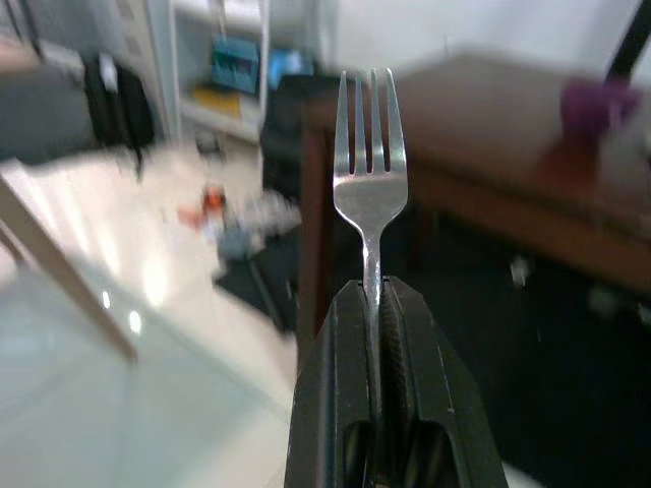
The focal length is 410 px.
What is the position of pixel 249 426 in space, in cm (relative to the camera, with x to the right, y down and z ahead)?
(-15.5, 38.9, 83.9)

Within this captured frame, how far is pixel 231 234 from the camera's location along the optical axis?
1326 millimetres

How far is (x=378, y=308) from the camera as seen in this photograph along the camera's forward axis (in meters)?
0.09

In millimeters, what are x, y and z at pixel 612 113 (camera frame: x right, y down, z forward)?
(358, -153, 512)

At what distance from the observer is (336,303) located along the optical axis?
0.09 meters

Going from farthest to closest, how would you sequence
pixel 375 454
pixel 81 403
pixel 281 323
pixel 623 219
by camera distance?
pixel 281 323 → pixel 81 403 → pixel 623 219 → pixel 375 454

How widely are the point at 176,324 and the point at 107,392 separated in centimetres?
21.3

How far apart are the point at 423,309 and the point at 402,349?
0.045 ft

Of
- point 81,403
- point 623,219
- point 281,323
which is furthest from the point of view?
point 281,323

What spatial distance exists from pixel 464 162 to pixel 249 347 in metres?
0.73

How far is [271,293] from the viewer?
1131 millimetres

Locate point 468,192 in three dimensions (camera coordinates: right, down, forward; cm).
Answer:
(16.2, -5.0, 46.8)

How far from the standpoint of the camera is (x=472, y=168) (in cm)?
44.9

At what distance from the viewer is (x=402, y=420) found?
6.7cm

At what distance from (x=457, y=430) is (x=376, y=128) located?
0.10m

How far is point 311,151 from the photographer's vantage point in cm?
58.3

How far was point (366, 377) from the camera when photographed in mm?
71

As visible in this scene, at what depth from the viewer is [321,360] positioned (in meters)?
0.07

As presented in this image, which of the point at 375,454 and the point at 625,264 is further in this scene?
the point at 625,264

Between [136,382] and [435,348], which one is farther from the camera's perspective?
[136,382]

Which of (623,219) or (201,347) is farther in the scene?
(201,347)

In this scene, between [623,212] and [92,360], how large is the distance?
3.296 feet
